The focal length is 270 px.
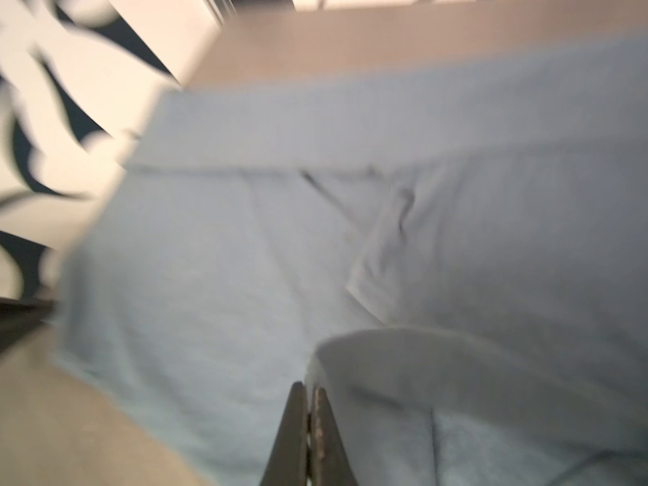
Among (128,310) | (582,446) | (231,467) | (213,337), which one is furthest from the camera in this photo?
(128,310)

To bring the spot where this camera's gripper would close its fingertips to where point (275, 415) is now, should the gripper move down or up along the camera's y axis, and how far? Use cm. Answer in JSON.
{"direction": "down", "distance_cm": 6.8}

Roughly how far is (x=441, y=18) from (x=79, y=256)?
0.512 metres

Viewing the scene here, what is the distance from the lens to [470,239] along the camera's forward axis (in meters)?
0.196

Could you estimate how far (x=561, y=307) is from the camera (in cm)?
16.5

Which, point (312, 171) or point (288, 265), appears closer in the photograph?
point (288, 265)

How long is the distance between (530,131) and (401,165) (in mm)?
95

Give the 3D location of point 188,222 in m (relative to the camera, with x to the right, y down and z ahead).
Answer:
(-0.154, -0.021, 0.306)

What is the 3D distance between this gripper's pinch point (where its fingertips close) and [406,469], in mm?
112

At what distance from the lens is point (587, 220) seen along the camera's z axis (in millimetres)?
176

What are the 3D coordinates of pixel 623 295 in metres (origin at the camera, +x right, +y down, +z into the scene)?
(0.170, 0.028, 0.157)

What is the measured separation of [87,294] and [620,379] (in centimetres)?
48.1

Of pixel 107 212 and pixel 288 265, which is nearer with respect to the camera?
pixel 288 265

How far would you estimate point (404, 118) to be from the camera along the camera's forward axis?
253mm

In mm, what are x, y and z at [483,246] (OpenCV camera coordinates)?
(111, 2, 191)

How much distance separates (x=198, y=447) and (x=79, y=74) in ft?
1.556

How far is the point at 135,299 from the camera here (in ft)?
0.959

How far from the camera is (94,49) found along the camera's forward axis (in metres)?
0.381

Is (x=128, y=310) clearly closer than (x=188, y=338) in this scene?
No

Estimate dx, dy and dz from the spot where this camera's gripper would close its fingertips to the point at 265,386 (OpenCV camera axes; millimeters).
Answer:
(-43, 53, 116)

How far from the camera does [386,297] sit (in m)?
0.202

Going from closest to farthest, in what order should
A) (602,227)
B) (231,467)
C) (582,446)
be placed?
(582,446), (602,227), (231,467)

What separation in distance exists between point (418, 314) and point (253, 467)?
155 mm

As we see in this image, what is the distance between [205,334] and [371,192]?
0.191 metres

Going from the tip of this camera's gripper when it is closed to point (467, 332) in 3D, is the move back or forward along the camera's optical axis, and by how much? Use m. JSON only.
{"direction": "forward", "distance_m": 0.083}

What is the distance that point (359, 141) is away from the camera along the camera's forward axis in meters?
0.262

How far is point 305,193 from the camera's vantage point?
10.33 inches
